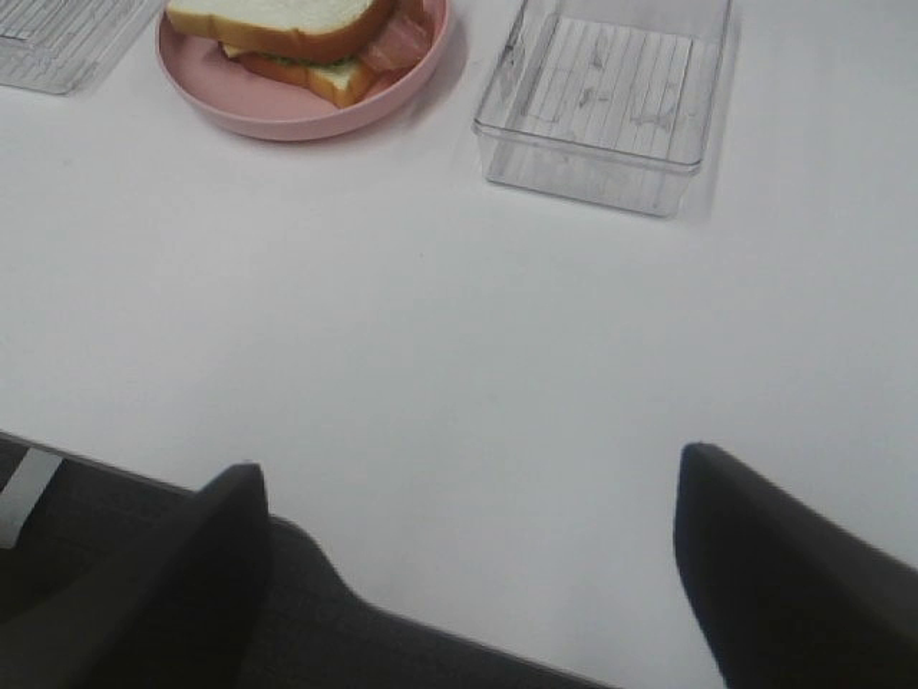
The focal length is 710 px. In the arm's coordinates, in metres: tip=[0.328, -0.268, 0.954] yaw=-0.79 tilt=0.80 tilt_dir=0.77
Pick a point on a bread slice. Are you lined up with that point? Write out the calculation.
Bread slice: at (323, 32)
Going straight down, the gripper lands at: (438, 598)
Gap right in the picture ≈ -0.075 m
Gap up in the picture ≈ 0.335 m
Picture right, in the arm's axes = (cos(yaw), sin(yaw)) = (cos(-0.79), sin(-0.79)) = (0.704, -0.710)
Picture up, in the arm's axes = (-sin(yaw), cos(yaw)) = (0.710, 0.704)
Move = gap right · picture right + gap up · picture up = -0.075 · (0.704, -0.710) + 0.335 · (0.710, 0.704) = (0.185, 0.289) m
Goal = tip + move = (0.328, -0.268) + (0.185, 0.289) = (0.513, 0.021) m
Length of the move = √(0.185² + 0.289²) = 0.343 m
Lined up (within 0.02 m)? 0.343 ≥ 0.02, so no
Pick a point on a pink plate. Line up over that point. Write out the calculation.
Pink plate: at (247, 104)
Going straight down, the gripper lands at: (438, 598)
Gap right in the picture ≈ -0.130 m
Gap up in the picture ≈ 0.312 m
Picture right, in the arm's axes = (cos(yaw), sin(yaw)) = (cos(-0.79), sin(-0.79)) = (0.704, -0.710)
Picture up, in the arm's axes = (-sin(yaw), cos(yaw)) = (0.710, 0.704)
Move = gap right · picture right + gap up · picture up = -0.130 · (0.704, -0.710) + 0.312 · (0.710, 0.704) = (0.130, 0.312) m
Goal = tip + move = (0.328, -0.268) + (0.130, 0.312) = (0.458, 0.044) m
Length of the move = √(0.130² + 0.312²) = 0.338 m
Lined up before the move (within 0.02 m)? 0.338 ≥ 0.02, so no
